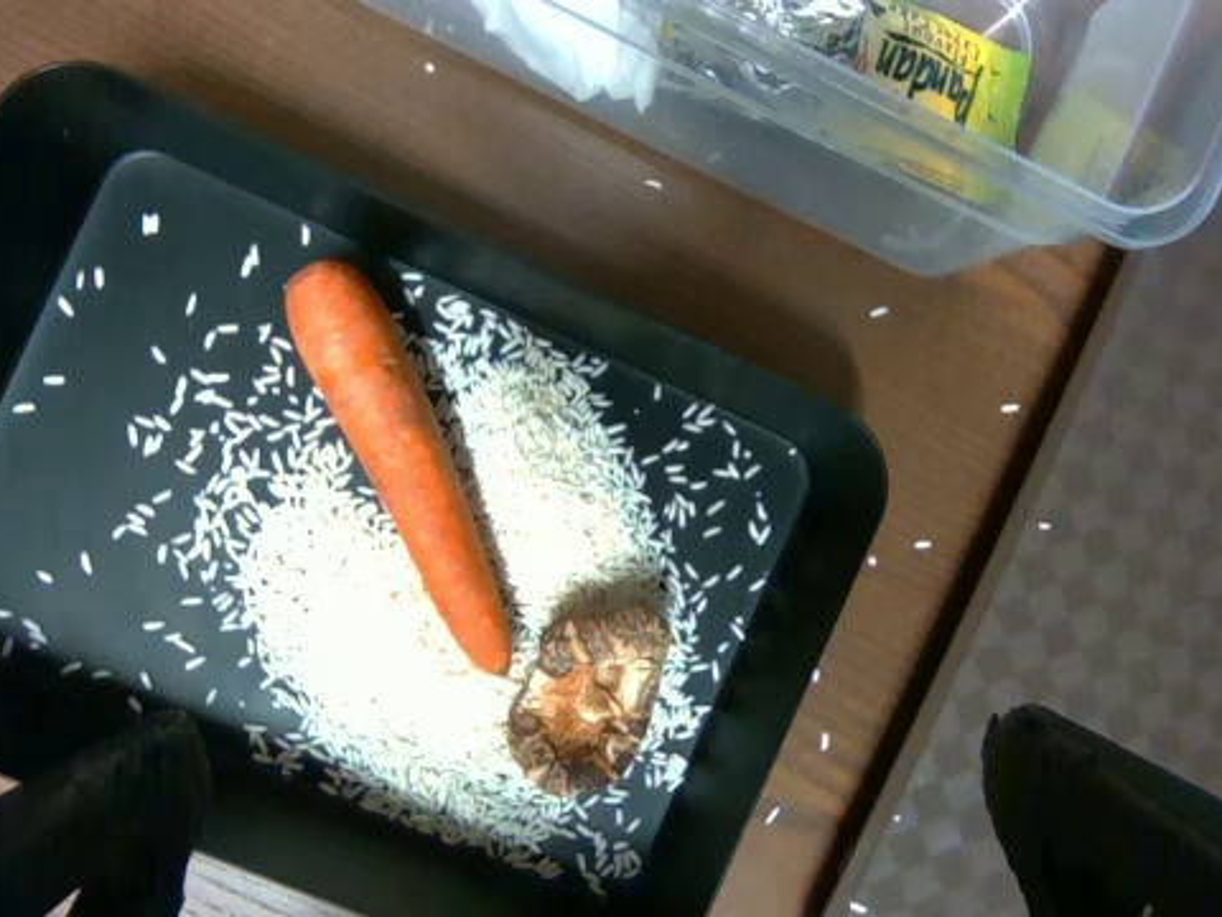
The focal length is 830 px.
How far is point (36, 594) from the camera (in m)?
0.257
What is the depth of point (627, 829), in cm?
27.5
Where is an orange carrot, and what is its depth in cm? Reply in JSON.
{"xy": [347, 340], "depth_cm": 23.8}
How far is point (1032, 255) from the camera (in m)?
0.289
